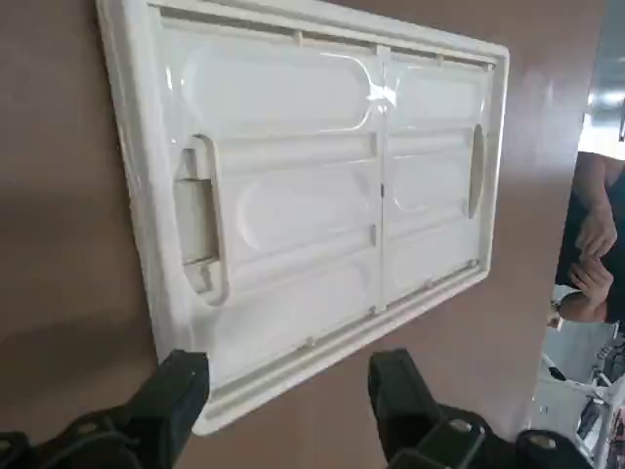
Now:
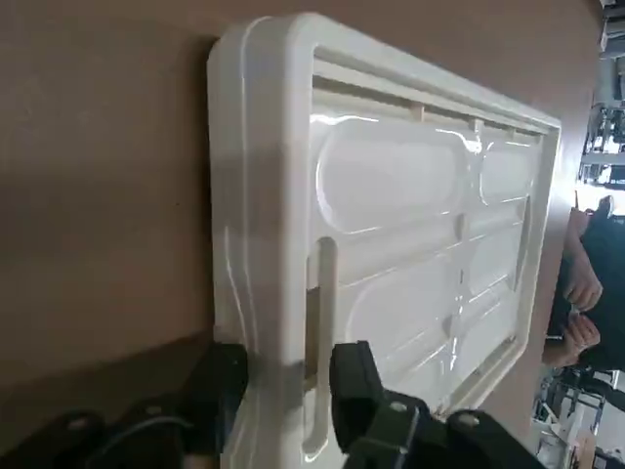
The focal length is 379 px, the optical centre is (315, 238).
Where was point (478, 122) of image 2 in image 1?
[381, 48]
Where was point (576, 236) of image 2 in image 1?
[601, 183]
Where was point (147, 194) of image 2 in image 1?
[57, 103]
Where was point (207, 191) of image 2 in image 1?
[108, 104]
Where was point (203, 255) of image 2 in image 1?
[111, 152]
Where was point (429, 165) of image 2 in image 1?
[318, 84]
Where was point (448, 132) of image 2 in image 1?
[339, 56]
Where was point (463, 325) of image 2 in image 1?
[394, 237]
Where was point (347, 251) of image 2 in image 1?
[226, 149]
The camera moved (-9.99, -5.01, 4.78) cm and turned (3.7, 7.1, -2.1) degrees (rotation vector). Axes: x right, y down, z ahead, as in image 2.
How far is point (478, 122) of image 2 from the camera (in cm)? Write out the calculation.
Match in image 1: (381, 48)
Lens distortion: small
Corrected for the turn = (381, 48) rotated by (-3.7, -7.1, 2.1) degrees = (338, 82)
Parallax in x = 338 - 478 = -140 px
Pixels from centre = 338 - 315 = 23 px
Depth = (focal length * move right - pixels from centre * move ahead) / parallax = (379 * (-9.99) - 23 * 4.78) / (-140) = (-3786.21 - 109.94) / (-140) = -3896.15 / (-140) = 27.8 cm
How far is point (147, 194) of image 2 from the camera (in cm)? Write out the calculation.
Match in image 1: (57, 103)
Lens distortion: small
Corrected for the turn = (57, 103) rotated by (-3.7, -7.1, 2.1) degrees = (-6, 107)
Parallax in x = -6 - 147 = -153 px
Pixels from centre = -6 - 315 = -321 px
Depth = (focal length * move right - pixels from centre * move ahead) / parallax = (379 * (-9.99) - (-321) * 4.78) / (-153) = (-3786.21 - (-1534.38)) / (-153) = -2251.83 / (-153) = 14.7 cm
